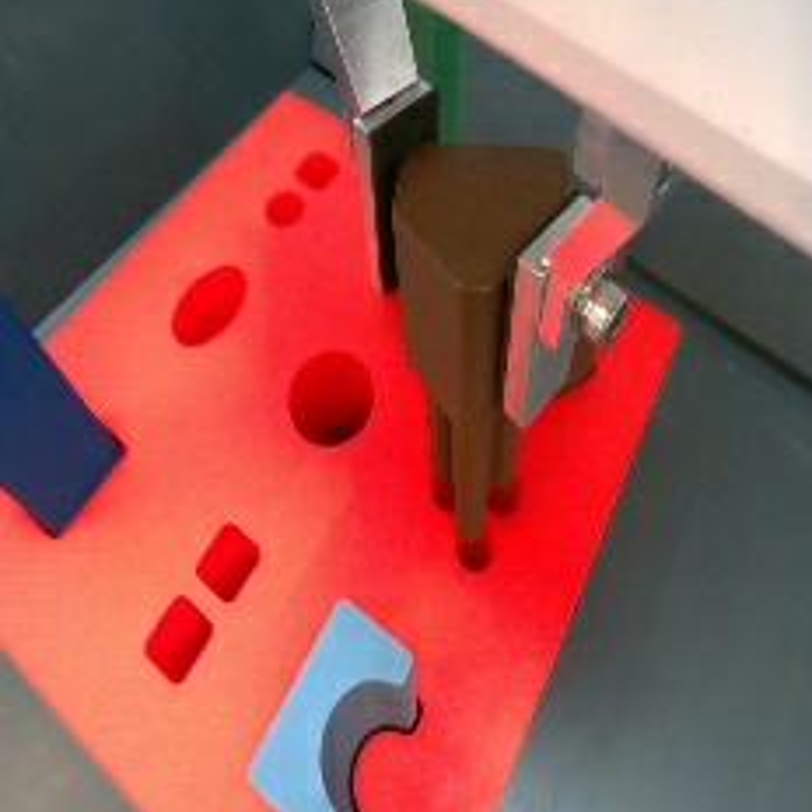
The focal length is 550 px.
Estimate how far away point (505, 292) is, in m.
0.115
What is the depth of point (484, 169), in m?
0.128
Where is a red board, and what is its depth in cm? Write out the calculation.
Pixel: (208, 425)
Endpoints: (120, 436), (569, 612)
Size in the image = sqrt((569 - 120)^2 + (612 - 436)^2) = 482 px
Physical size: about 18.1 cm
Depth = focal length * physical size / size in the image = 550 * 18.1 / 482 = 20.7 cm
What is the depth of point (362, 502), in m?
0.207
